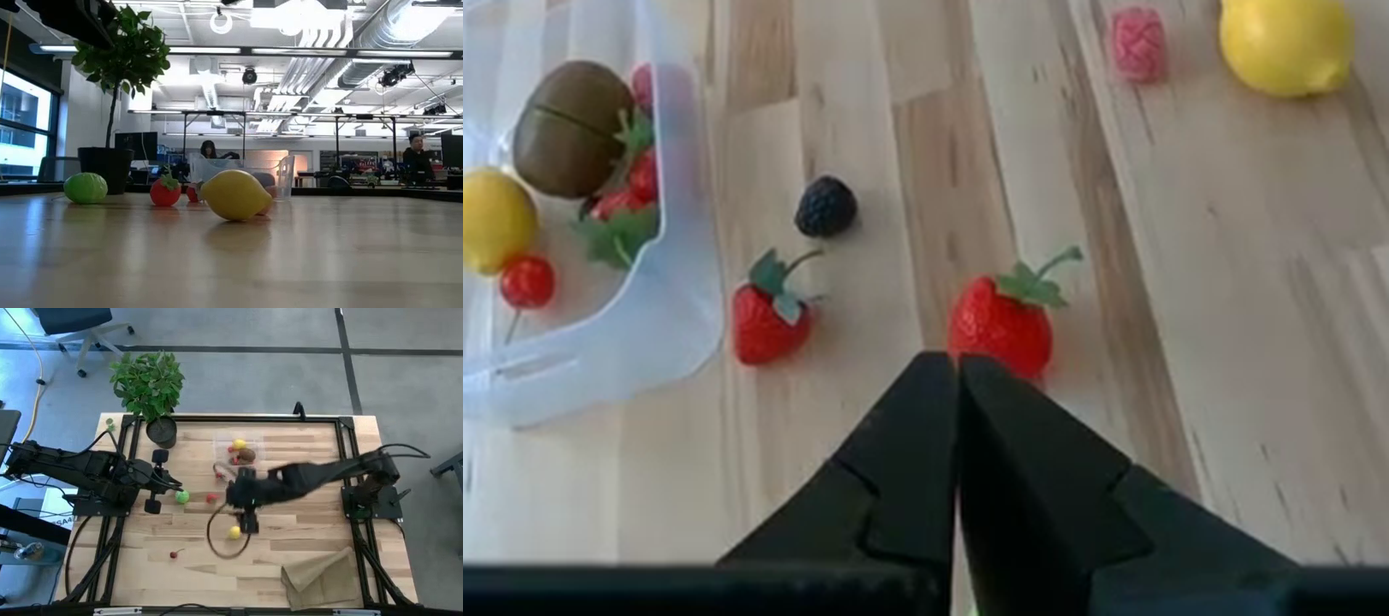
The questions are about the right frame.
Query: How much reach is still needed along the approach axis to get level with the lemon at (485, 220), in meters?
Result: About 0.266 meters, forward only.
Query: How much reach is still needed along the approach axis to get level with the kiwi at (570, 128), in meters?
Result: About 0.281 meters, forward only.
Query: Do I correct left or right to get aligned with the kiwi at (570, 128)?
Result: Left for the kiwi at (570, 128).
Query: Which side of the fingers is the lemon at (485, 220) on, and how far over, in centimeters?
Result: Looks like 19.2 centimeters left.
